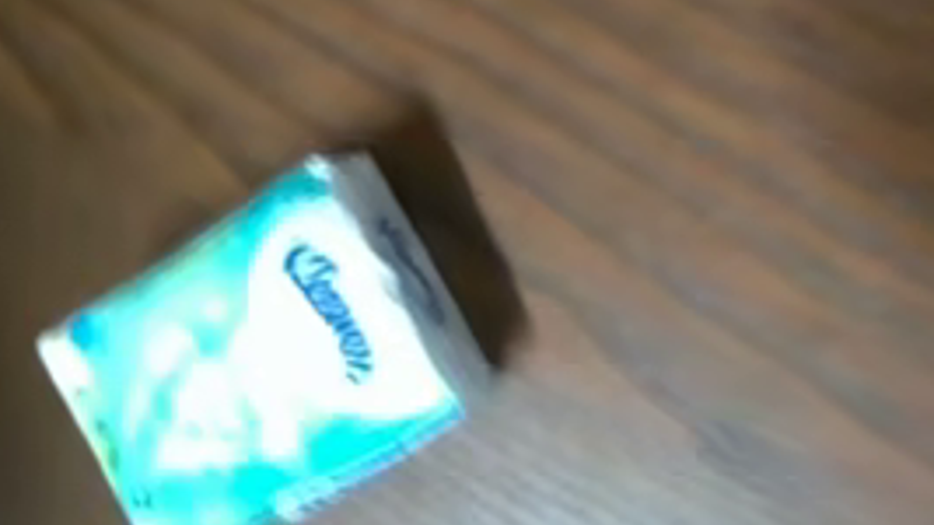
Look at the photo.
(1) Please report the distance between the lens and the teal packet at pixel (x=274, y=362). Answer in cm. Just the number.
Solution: 20.8
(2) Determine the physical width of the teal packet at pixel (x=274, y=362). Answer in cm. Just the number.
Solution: 7.6
